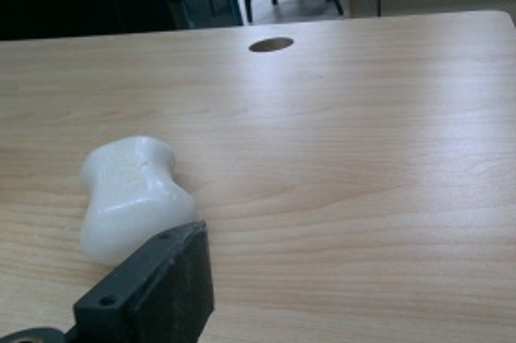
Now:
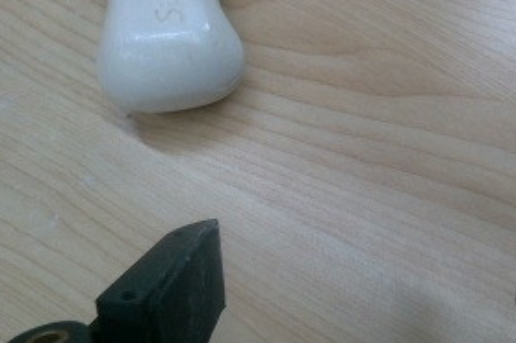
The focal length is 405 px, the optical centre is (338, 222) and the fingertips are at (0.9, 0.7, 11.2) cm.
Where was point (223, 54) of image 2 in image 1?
[178, 202]
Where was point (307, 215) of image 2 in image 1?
[269, 302]
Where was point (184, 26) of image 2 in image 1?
[146, 192]
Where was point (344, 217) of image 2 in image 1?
[301, 294]
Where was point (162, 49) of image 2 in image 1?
[131, 211]
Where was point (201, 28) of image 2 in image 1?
[159, 190]
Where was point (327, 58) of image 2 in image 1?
[263, 200]
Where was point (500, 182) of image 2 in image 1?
[424, 232]
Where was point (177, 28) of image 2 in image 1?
[141, 194]
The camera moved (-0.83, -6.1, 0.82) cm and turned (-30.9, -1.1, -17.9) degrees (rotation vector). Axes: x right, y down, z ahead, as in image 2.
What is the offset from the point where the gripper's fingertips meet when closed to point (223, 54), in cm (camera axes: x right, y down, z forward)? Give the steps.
Same point in image 1: (178, 202)
Lens distortion: small
Corrected for the turn = (178, 202) rotated by (30.9, 1.1, 17.9) degrees = (207, -108)
Disparity in y = -108 - 54 = -162 px
Pixels from centre = -108 - 222 = -330 px
Depth = (focal length × move down - pixels from centre × move ahead) / disparity = (405 × (-6.1) - (-330) × 0.82) / (-162) = (-2470.5 - (-270.6)) / (-162) = -2199.9 / (-162) = 13.6 cm
Right of the camera = (x - centre x) × depth / focal length = (223 - 338) × 13.6 / 405 = -3.9 cm
Down from the camera = (y - centre y) × depth / focal length = (54 - 222) × 13.6 / 405 = -5.6 cm
From the fingertips = (right, down, depth) - fingertips = (-3.9, -5.6, 13.6) - (0.9, 0.7, 11.2) = (-4.8, -6.3, 2.4) cm
Would closing now pinch that exact spot? no
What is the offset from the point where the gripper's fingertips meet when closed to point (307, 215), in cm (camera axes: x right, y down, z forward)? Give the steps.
Same point in image 1: (269, 302)
Lens distortion: small
Corrected for the turn = (269, 302) rotated by (30.9, 1.1, 17.9) degrees = (287, 54)
Disparity in y = 54 - 215 = -161 px
Pixels from centre = 54 - 222 = -168 px
Depth = (focal length × move down - pixels from centre × move ahead) / disparity = (405 × (-6.1) - (-168) × 0.82) / (-161) = (-2470.5 - (-137.76)) / (-161) = -2332.74 / (-161) = 14.5 cm
Right of the camera = (x - centre x) × depth / focal length = (307 - 338) × 14.5 / 405 = -1.1 cm
Down from the camera = (y - centre y) × depth / focal length = (215 - 222) × 14.5 / 405 = -0.3 cm
From the fingertips = (right, down, depth) - fingertips = (-1.1, -0.3, 14.5) - (0.9, 0.7, 11.2) = (-2.0, -1.0, 3.3) cm
Would closing now pinch that exact spot? no
